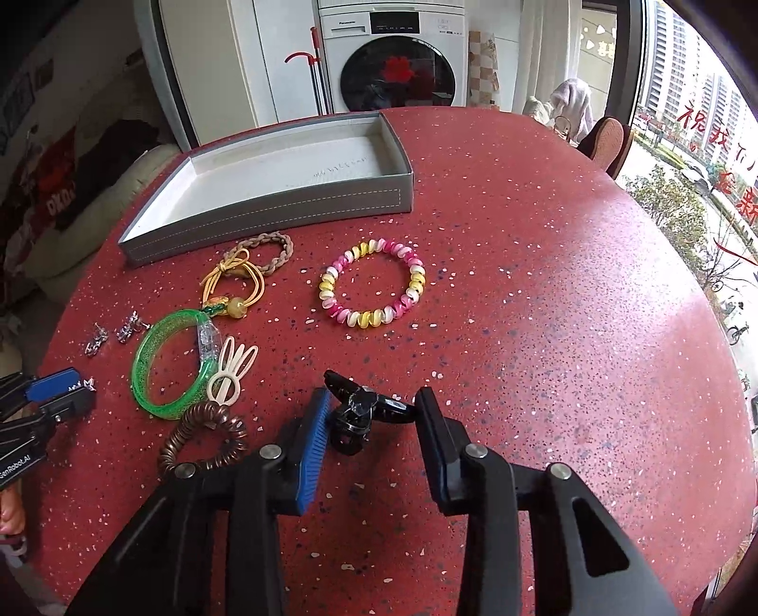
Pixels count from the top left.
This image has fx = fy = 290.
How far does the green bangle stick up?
Its top is 15 mm up.
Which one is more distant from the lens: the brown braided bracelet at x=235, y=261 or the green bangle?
The more distant is the brown braided bracelet.
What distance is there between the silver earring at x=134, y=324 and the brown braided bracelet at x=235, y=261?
101 mm or so.
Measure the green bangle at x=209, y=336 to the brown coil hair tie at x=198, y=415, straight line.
About 50 mm, straight-line.
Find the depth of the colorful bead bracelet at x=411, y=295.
Depth: 169 mm.
